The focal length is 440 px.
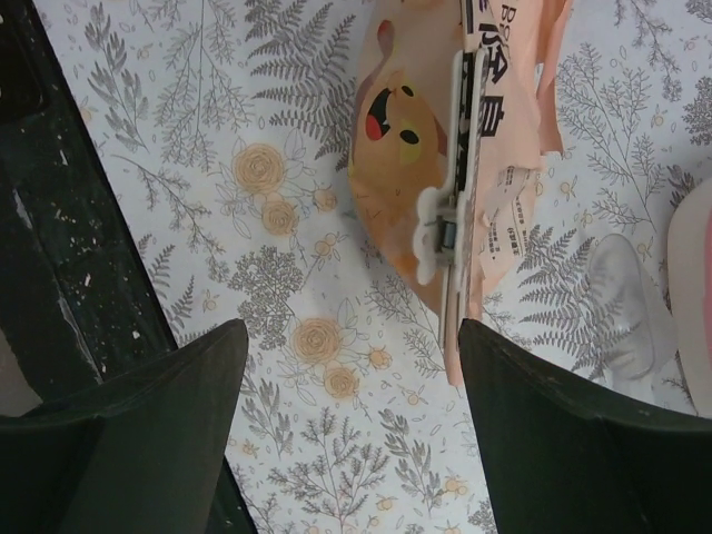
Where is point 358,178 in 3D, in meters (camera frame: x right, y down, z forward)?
(0.001, -0.055, 0.259)

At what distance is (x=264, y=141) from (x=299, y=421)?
233mm

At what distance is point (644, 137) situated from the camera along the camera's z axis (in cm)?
36.3

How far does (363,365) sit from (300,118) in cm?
20.8

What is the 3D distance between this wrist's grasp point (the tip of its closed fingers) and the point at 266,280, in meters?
0.220

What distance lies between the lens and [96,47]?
32.8 centimetres

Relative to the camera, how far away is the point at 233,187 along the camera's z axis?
34.7 cm

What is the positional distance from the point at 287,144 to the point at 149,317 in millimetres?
181

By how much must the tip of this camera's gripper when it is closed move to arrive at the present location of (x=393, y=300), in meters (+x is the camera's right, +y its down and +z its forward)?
(0.032, 0.005, 0.216)

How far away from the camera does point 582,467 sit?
69 mm

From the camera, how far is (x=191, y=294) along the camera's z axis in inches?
13.94

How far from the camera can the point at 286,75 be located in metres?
0.340

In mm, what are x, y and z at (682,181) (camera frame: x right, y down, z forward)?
(279, -77, 369)

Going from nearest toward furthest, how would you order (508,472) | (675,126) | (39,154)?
1. (508,472)
2. (39,154)
3. (675,126)

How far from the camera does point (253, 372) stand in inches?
14.37

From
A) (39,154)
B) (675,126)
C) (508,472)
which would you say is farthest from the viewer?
(675,126)

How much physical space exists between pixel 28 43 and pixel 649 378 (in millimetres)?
560

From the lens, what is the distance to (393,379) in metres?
0.373

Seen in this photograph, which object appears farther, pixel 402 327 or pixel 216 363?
pixel 402 327

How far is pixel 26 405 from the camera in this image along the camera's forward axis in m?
0.356

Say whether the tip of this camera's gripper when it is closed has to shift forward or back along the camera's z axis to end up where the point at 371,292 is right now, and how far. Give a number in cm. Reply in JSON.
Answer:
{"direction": "forward", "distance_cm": 21.4}

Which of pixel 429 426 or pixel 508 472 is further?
pixel 429 426

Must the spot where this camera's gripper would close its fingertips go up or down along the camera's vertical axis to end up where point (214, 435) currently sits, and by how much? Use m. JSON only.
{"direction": "down", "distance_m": 0.025}

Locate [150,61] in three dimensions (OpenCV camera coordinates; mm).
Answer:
(-158, -161, 332)

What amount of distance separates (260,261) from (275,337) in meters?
0.064

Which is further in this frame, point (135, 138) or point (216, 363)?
point (135, 138)

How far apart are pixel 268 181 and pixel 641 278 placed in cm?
32.8
